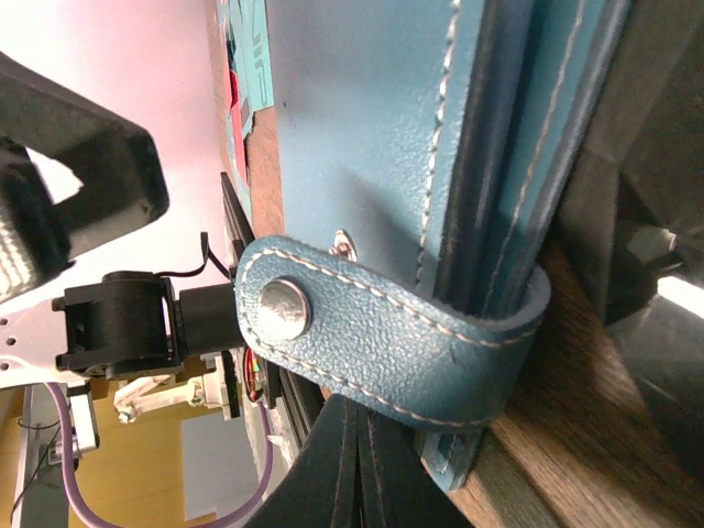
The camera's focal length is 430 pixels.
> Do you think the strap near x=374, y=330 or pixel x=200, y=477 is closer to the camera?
The strap near x=374, y=330.
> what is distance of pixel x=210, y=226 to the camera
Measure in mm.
Approximately 687mm.
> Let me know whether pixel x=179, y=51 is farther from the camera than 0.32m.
Yes.
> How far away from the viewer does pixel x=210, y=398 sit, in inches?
Approximately 54.2in.
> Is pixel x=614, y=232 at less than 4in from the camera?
Yes.
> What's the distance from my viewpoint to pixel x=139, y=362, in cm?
Approximately 34.9cm.
